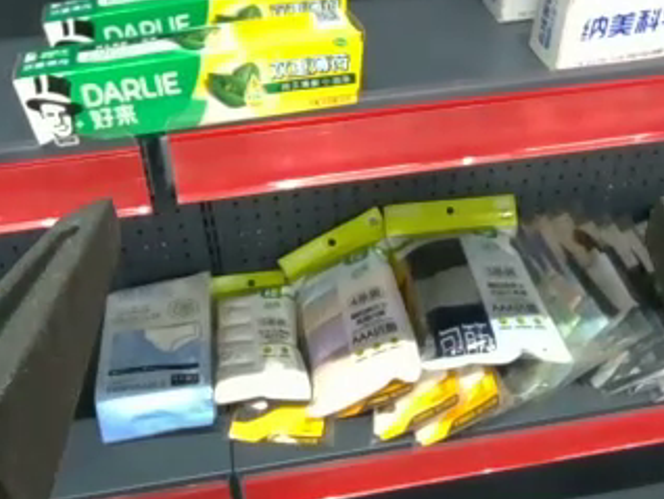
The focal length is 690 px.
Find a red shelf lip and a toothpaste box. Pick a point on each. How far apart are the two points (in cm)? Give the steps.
Red shelf lip: pixel (295, 153), depth ≈ 39.7 cm
Toothpaste box: pixel (629, 9), depth ≈ 40.5 cm
Gap across the image ≈ 21.5 cm
Depth gap = 40.5 - 39.7 = 0.8 cm
Distance = sqrt(gap across the image^2 + depth gap^2) = sqrt(21.5^2 + 0.8^2) = 21.5 cm
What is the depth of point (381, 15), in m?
0.488
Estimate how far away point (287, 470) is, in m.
0.686
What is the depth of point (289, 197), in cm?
80.8
